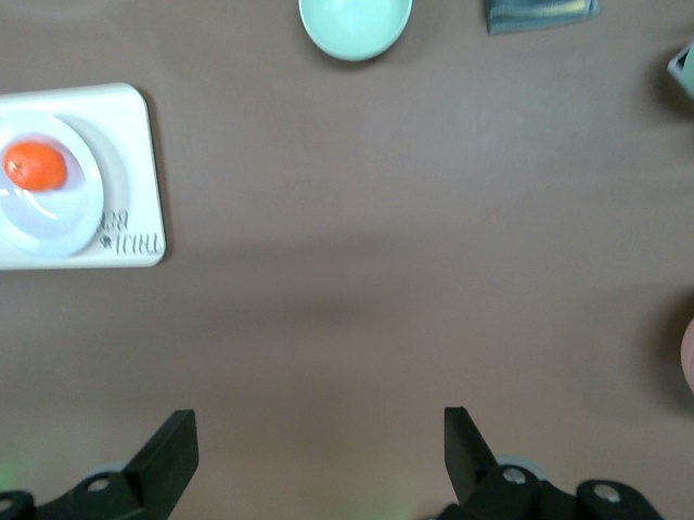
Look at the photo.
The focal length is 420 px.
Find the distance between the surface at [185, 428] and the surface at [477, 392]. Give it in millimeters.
549
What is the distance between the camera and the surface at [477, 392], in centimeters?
61.2
